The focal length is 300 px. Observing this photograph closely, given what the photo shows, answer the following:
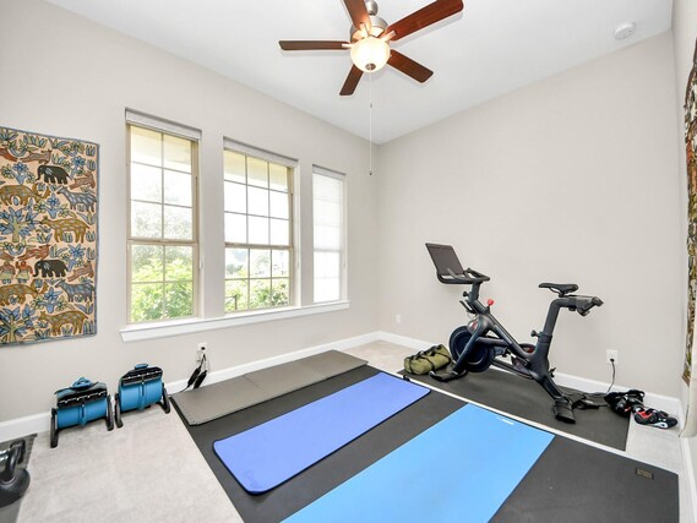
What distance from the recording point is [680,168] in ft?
7.64

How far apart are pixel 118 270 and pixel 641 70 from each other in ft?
16.0

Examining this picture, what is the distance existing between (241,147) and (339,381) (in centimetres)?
280

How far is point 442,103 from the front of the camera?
3.63 metres

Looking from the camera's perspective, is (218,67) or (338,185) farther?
(338,185)

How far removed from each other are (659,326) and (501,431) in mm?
1702

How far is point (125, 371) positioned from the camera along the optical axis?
8.48ft

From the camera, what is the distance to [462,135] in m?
3.80

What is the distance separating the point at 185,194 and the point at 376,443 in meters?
2.89

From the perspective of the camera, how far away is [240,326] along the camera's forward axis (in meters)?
3.29

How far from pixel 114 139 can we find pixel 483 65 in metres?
3.49

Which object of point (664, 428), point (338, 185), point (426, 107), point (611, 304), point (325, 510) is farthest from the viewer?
point (338, 185)

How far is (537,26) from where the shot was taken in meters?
2.45

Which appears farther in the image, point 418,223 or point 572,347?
point 418,223

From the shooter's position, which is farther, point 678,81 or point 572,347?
point 572,347

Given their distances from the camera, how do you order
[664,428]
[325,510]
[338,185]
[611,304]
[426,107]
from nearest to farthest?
[325,510]
[664,428]
[611,304]
[426,107]
[338,185]

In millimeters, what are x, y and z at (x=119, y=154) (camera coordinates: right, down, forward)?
(-1975, -920, 2575)

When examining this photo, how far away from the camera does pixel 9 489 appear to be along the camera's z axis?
5.36 feet

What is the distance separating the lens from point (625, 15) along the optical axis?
233 centimetres

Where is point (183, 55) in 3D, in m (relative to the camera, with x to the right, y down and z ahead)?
(-1.60, -2.00, 2.89)

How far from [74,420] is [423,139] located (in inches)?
186

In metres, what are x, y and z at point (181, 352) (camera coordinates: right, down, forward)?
(-1.62, 0.88, 2.89)

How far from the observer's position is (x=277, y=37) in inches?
103
